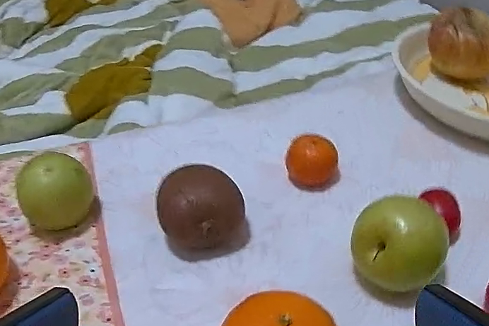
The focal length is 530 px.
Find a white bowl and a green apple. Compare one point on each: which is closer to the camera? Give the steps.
White bowl: pixel (468, 121), depth ≈ 37.8 cm
Green apple: pixel (398, 242), depth ≈ 26.5 cm
Depths: 26.5 < 37.8
Closer to the camera: green apple
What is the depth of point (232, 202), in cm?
31.1
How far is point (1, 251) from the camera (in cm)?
28.8
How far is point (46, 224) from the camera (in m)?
0.322
